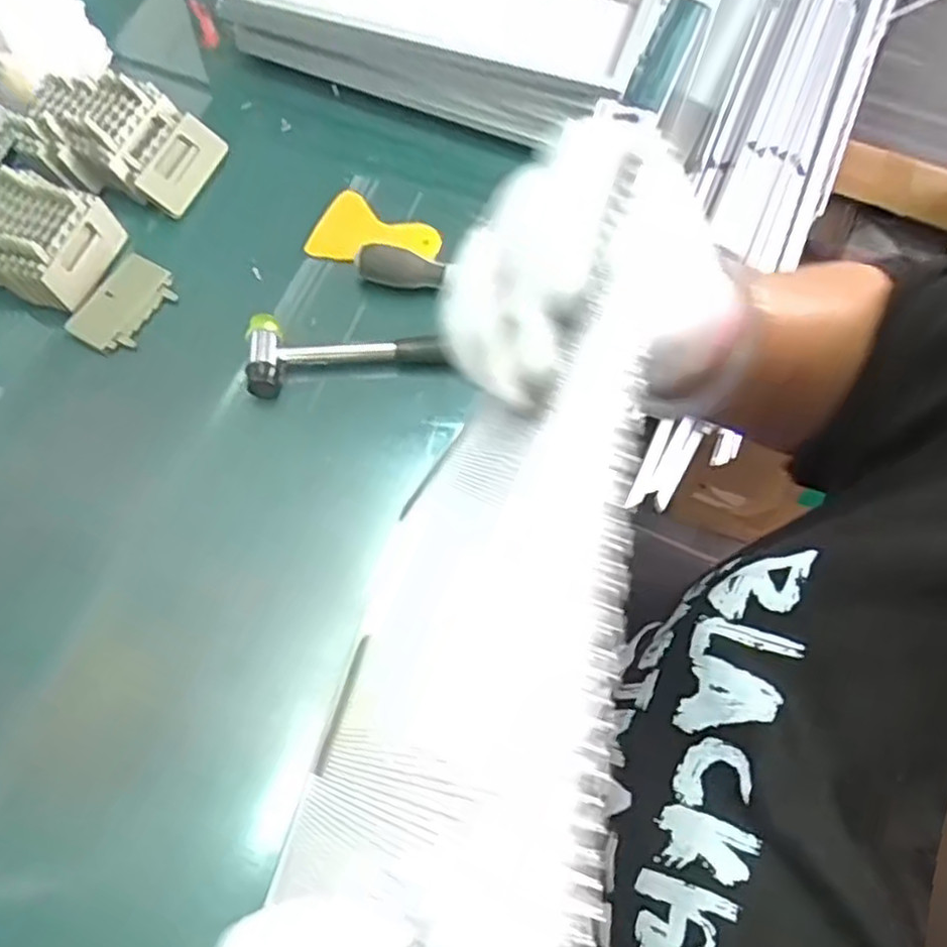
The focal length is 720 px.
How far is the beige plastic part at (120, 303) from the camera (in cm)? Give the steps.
Opposite edges: (161, 266), (88, 347)
Actual size ~ 8.7 cm
Apparent size = sqrt((161 - 88)**2 + (347 - 266)**2) = 109 px
Depth = focal length * actual size / apparent size = 720 * 8.7 / 109 = 57.5 cm
